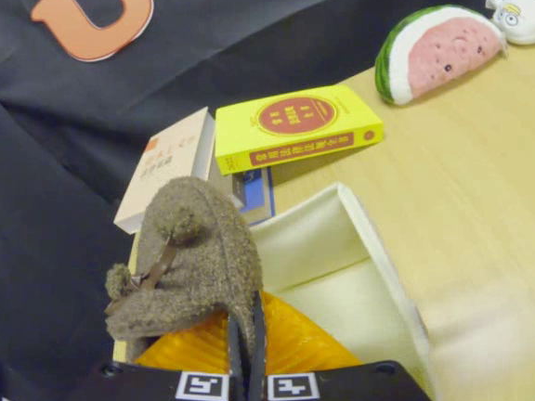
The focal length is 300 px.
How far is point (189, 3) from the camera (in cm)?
61.9
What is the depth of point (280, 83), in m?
0.76
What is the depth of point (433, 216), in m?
0.32
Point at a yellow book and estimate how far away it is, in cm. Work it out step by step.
Position in the image: (293, 126)
Endpoints: (215, 142), (372, 109)
Size in the image = √((372 − 215)² + (142 − 109)²) = 160 px
Real size ≈ 26.4 cm
Distance = focal length × real size / size in the image = 300 × 26.4 / 160 = 49.5 cm
